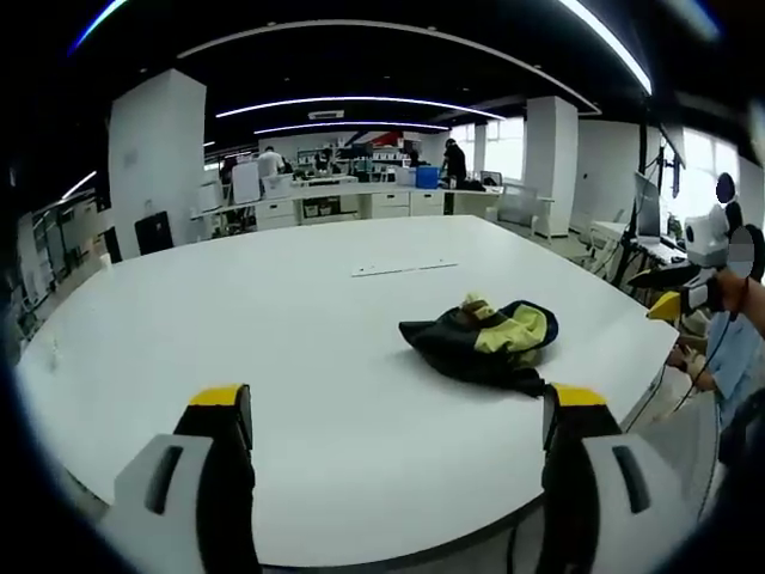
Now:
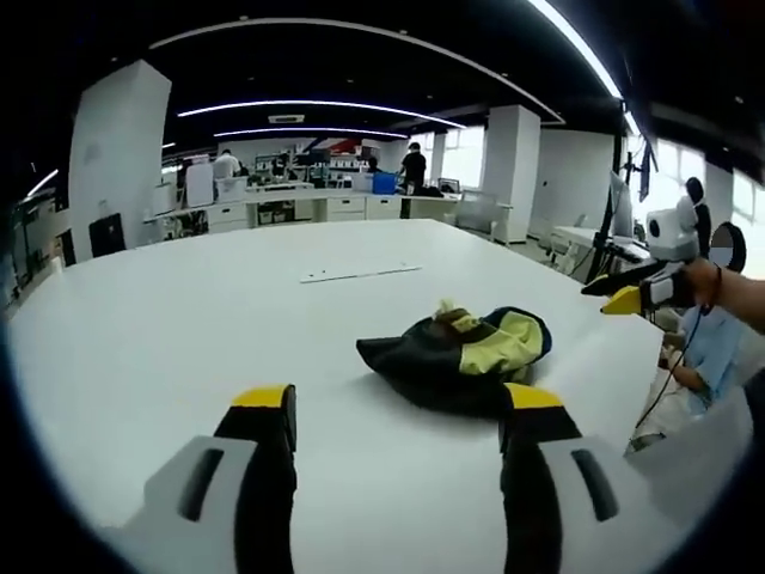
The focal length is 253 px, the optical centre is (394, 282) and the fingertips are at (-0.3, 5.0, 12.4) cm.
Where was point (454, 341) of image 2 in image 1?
[474, 326]
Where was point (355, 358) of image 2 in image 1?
[396, 336]
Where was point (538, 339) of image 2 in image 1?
[543, 328]
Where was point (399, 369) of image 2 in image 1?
[429, 346]
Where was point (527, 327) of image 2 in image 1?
[535, 318]
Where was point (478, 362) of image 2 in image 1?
[489, 343]
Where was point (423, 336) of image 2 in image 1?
[451, 322]
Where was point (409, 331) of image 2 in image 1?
[441, 317]
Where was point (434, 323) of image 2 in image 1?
[460, 312]
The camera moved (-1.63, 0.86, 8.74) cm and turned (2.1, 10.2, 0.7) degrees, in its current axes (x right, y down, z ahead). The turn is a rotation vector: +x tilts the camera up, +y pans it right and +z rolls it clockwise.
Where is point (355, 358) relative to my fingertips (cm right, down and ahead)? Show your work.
In image 1: (396, 336)
Lens distortion: too large to triangulate
Depth ≈ 31.6 cm
Right of the camera ≈ -5.0 cm
Down from the camera ≈ 9.9 cm
From the fingertips = (right, down, depth) - fingertips = (-5.0, 9.9, 31.6) - (-0.3, 5.0, 12.4) = (-4.7, 4.9, 19.2) cm
Would closing now pinch that exact spot? no
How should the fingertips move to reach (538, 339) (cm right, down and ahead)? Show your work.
In image 1: (543, 328)
Lens distortion: too large to triangulate
Depth ≈ 27.6 cm
Right of the camera ≈ 18.2 cm
Down from the camera ≈ 7.2 cm
From the fingertips = (right, down, depth) - fingertips = (18.2, 7.2, 27.6) - (-0.3, 5.0, 12.4) = (18.5, 2.2, 15.2) cm
Would closing now pinch that exact spot? no
